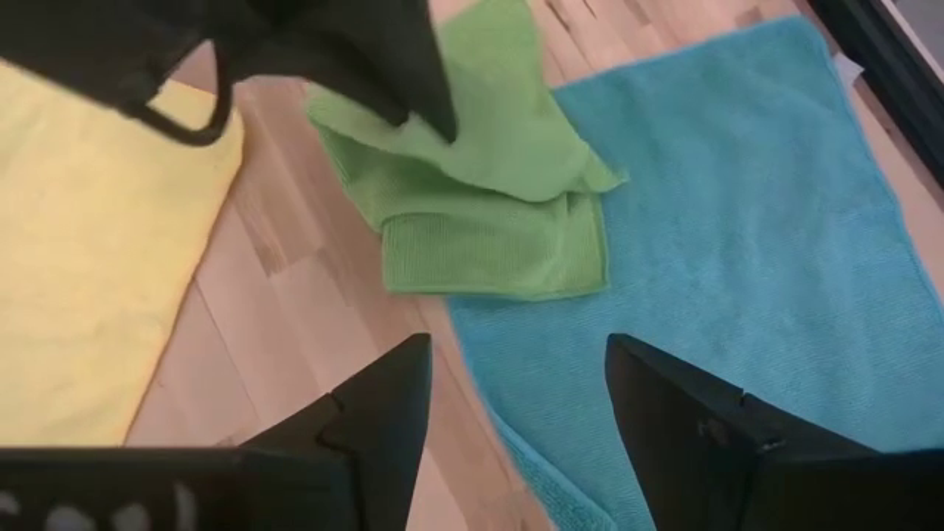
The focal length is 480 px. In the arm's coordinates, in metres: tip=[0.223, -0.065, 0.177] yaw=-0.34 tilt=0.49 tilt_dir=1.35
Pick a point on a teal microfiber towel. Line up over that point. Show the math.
Teal microfiber towel: pixel (738, 221)
Going straight down, the gripper lands at: (510, 339)
Error right in the image: about 0.143 m
Error up in the image: about 0.073 m
Image right, in the arm's axes = (cos(yaw), sin(yaw)) = (cos(-0.34), sin(-0.34)) = (0.943, -0.333)
Image up, in the arm's axes = (-sin(yaw), cos(yaw)) = (0.333, 0.943)
Move = error right * image right + error up * image up = 0.143 * (0.943, -0.333) + 0.073 * (0.333, 0.943) = (0.159, 0.021) m
Target = tip + move = (0.223, -0.065) + (0.159, 0.021) = (0.382, -0.044) m
Length of the move = sqrt(0.159^2 + 0.021^2) = 0.160 m
Lined up to begin with (within 0.02 m)? 0.160 >= 0.02, so no
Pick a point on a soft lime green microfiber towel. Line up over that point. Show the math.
Soft lime green microfiber towel: pixel (487, 208)
Going straight down, the gripper lands at: (510, 339)
Error right in the image: about -0.014 m
Error up in the image: about 0.075 m
Image right, in the arm's axes = (cos(yaw), sin(yaw)) = (cos(-0.34), sin(-0.34)) = (0.943, -0.333)
Image up, in the arm's axes = (-sin(yaw), cos(yaw)) = (0.333, 0.943)
Move = error right * image right + error up * image up = -0.014 * (0.943, -0.333) + 0.075 * (0.333, 0.943) = (0.012, 0.075) m
Target = tip + move = (0.223, -0.065) + (0.012, 0.075) = (0.235, 0.010) m
Length of the move = sqrt(0.012^2 + 0.075^2) = 0.076 m
Lined up to begin with (within 0.02 m)? 0.076 >= 0.02, so no
